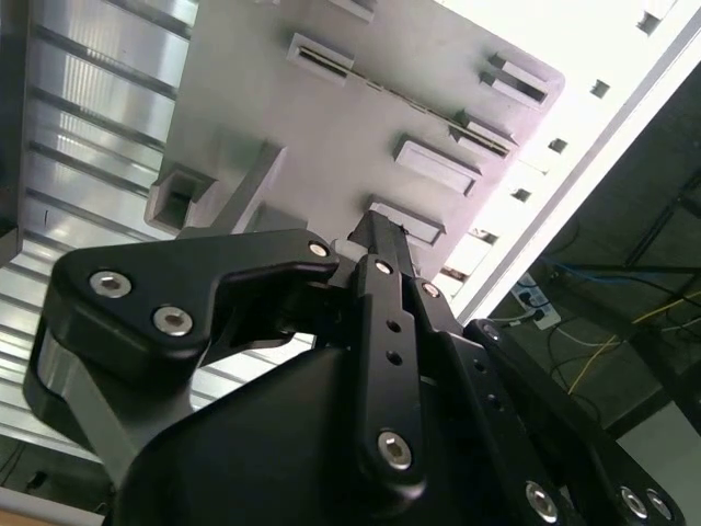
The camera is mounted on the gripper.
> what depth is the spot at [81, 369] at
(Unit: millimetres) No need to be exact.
71
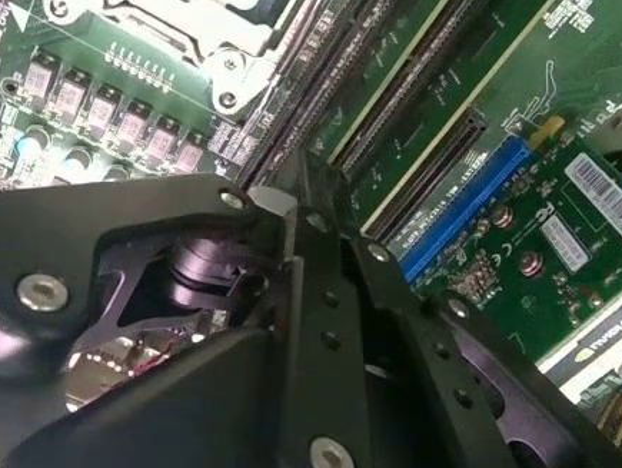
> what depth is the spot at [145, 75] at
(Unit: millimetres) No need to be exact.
170
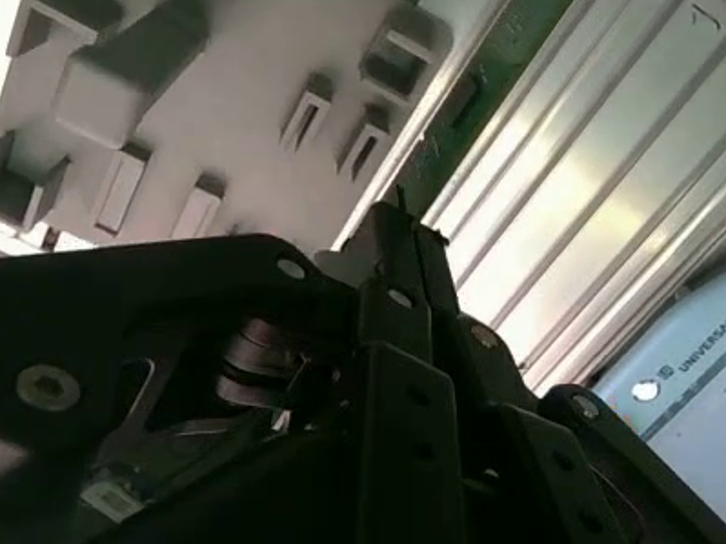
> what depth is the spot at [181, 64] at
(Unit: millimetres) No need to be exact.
329
